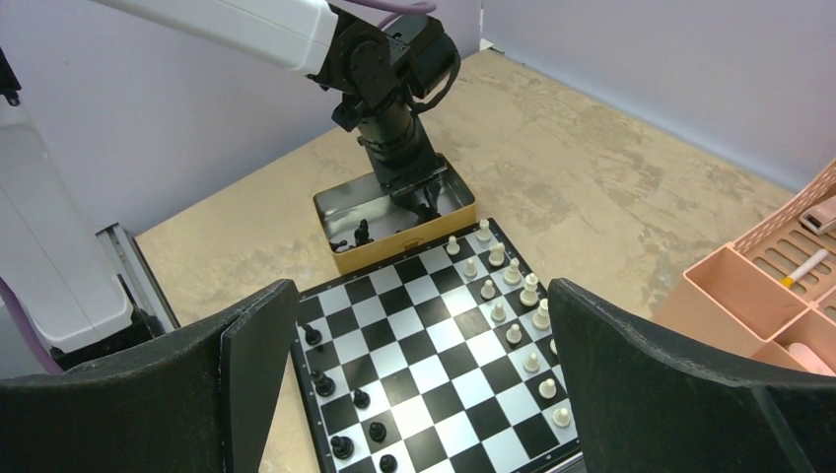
Along the gripper's pointing direction, the board at pixel x=413, y=347 lies ahead of the fingertips by 4.5 inches.
Relative to the gripper, the board at pixel x=413, y=347 is on the left.
